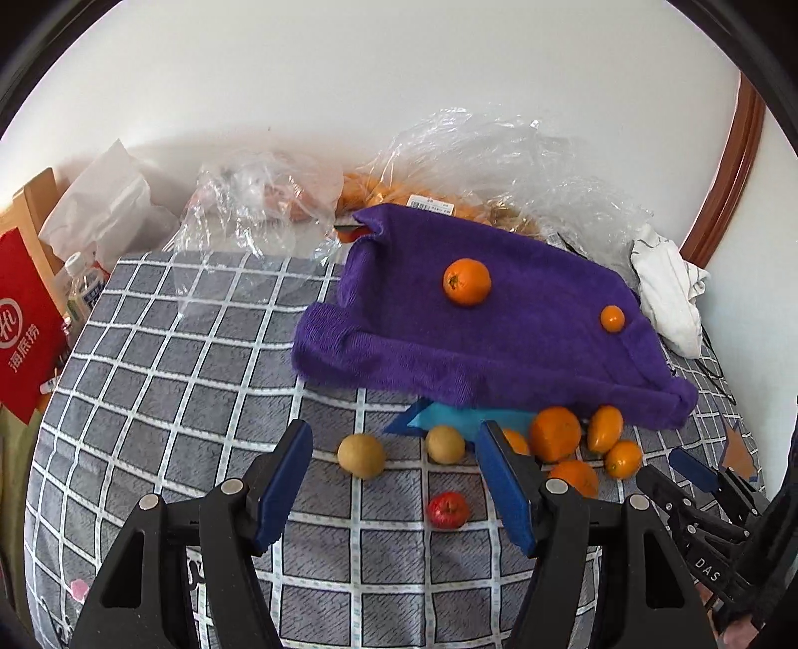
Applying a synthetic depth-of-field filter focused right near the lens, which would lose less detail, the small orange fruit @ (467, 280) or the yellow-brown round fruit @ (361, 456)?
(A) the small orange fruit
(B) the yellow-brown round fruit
B
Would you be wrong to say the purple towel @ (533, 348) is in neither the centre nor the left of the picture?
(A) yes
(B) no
B
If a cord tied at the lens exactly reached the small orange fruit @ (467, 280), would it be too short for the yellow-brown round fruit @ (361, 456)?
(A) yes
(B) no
B
